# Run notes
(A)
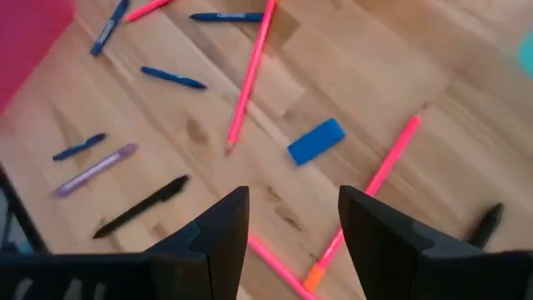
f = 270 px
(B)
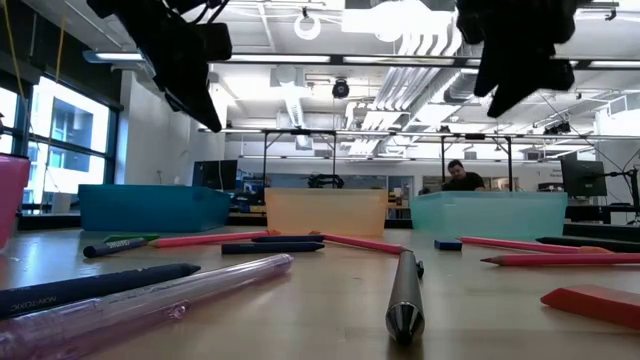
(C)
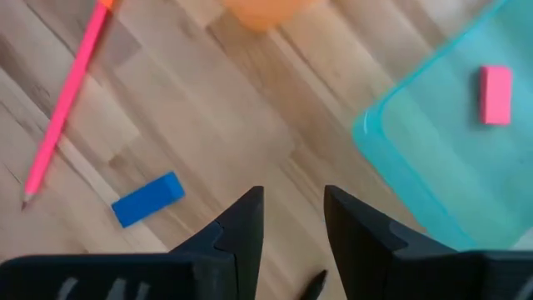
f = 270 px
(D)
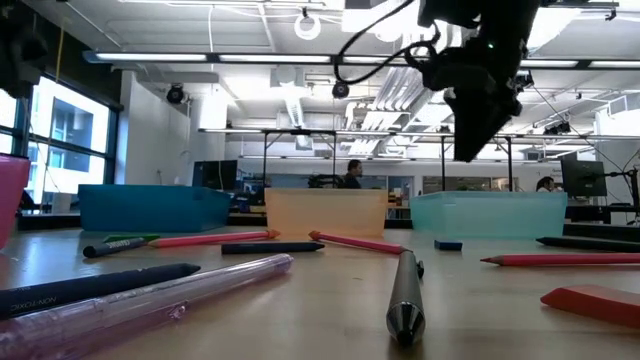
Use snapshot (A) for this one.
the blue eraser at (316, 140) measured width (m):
0.02
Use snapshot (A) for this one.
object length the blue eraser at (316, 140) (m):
0.05
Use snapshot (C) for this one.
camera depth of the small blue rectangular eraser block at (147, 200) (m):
0.20
